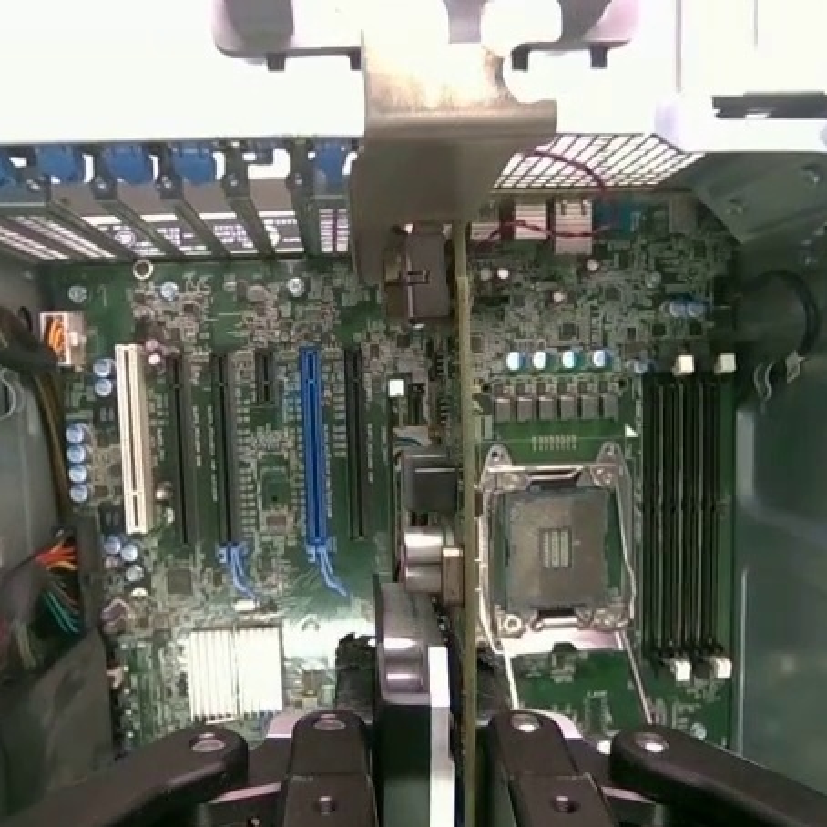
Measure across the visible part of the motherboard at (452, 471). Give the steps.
Actual span ≈ 31.5 cm
Opposite edges: (69, 475), (729, 469)
Apparent span = √((729 − 69)² + (475 − 469)²) = 660 px
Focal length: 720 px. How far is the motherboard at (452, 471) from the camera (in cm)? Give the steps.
Distance = focal length × actual span ÷ apparent span = 720 × 31.5 ÷ 660 = 34.4 cm
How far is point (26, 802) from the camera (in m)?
0.241
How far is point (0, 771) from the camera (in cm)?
22.9
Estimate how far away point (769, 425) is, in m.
0.326
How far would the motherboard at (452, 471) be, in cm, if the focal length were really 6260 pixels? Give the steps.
Distance = focal length × actual span ÷ apparent span = 6260 × 31.5 ÷ 660 = 298.8 cm
